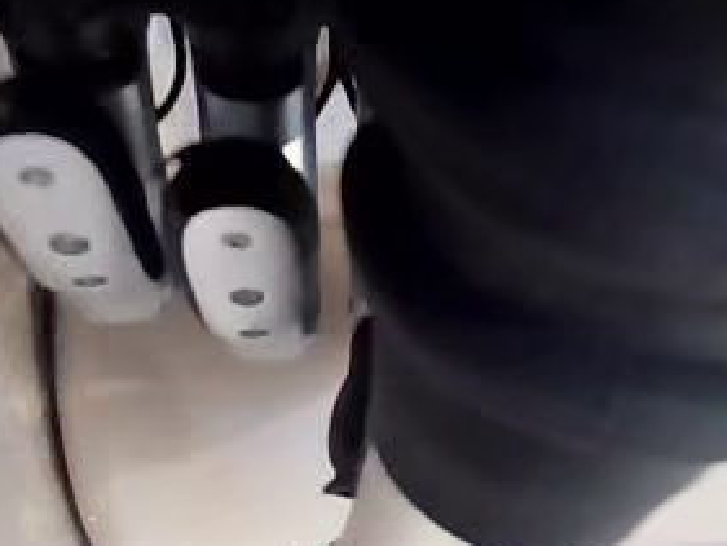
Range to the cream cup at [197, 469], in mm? 145 mm
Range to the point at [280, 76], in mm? 108 mm
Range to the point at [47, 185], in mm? 104 mm
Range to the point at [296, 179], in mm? 103 mm
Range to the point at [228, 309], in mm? 118 mm
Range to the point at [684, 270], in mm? 58 mm
